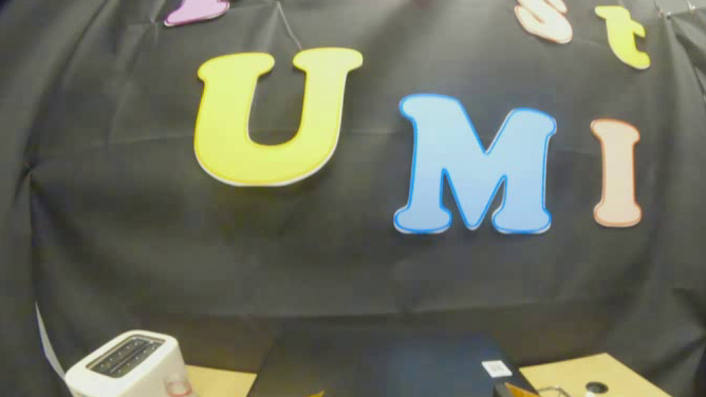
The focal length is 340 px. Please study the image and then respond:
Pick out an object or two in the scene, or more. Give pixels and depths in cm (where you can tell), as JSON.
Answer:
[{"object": "black electric oven", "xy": [384, 370], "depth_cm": 37.7}, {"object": "white toaster", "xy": [134, 384]}]

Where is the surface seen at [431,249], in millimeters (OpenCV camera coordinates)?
(155, 114, 647)

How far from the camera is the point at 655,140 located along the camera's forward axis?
0.650 m

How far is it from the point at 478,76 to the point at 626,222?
555 millimetres

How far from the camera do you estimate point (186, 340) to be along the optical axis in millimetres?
643

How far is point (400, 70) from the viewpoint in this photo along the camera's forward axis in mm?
666

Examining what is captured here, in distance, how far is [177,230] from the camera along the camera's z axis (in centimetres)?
64.1

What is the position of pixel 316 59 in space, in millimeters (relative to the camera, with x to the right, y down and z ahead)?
(-86, -333, 658)

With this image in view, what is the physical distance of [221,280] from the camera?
0.640m

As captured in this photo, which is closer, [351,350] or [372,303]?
[351,350]

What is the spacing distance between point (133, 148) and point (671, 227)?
4.593 ft

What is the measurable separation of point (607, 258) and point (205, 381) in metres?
0.991

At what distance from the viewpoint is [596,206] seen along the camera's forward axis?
65.1 cm

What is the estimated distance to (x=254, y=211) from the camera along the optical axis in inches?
25.29

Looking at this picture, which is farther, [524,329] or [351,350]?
[524,329]

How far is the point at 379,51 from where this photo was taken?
2.186 feet

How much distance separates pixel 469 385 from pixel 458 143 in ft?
1.687

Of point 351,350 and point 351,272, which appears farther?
point 351,272
